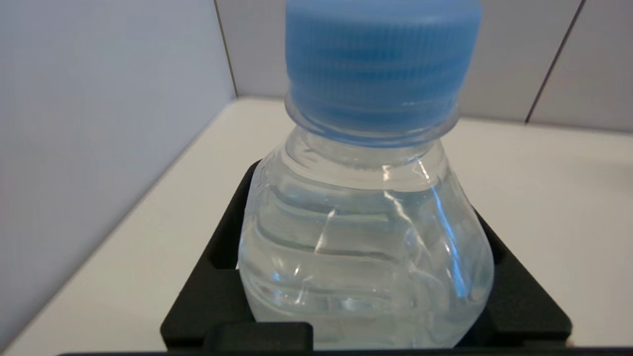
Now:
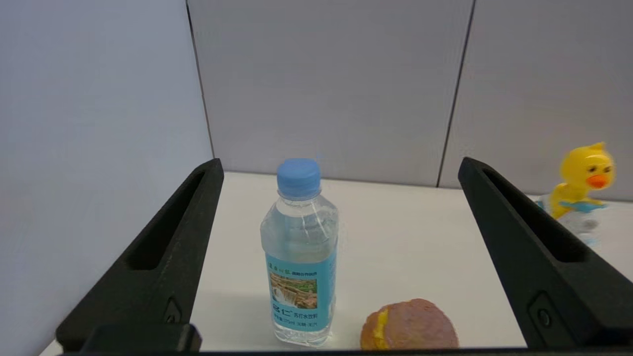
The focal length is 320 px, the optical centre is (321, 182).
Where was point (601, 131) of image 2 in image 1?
out of view
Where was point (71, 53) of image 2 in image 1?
out of view
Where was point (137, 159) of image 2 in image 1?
[126, 84]
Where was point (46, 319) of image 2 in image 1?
[22, 295]
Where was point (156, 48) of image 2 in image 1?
out of view
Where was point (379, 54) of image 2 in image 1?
out of view
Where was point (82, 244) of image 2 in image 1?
[58, 200]
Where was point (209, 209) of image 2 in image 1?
on the gripper
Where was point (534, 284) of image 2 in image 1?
on the gripper
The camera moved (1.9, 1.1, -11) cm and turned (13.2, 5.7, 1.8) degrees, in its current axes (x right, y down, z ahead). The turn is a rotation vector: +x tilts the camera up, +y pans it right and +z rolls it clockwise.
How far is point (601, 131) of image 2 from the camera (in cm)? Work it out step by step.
In image 1: out of view, so can't triangulate
Depth ≈ 46.4 cm
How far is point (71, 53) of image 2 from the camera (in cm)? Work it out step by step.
In image 1: out of view, so can't triangulate
Depth ≈ 29.7 cm
